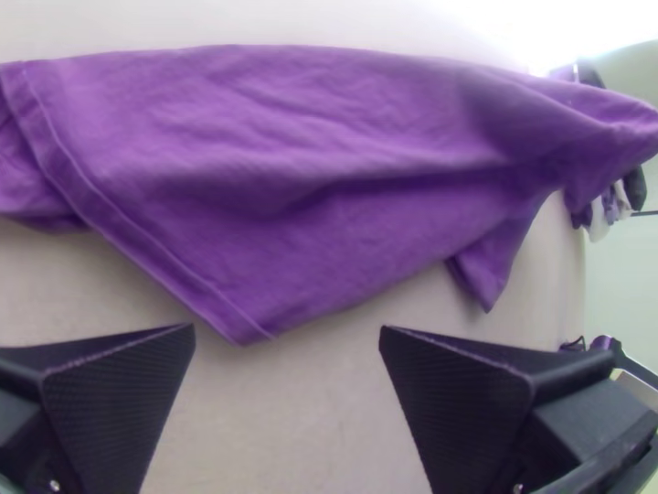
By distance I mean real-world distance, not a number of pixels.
d(point (x=302, y=86), point (x=176, y=67)) ... 75 millimeters
more remote of point (x=176, y=67) and point (x=444, y=209) ... point (x=444, y=209)
depth at point (x=429, y=381) ... 79 millimeters
depth to point (x=123, y=288) ... 138 millimeters
depth at point (x=215, y=325) ... 142 millimeters
farther of point (x=397, y=236) and point (x=302, y=86) ... point (x=397, y=236)
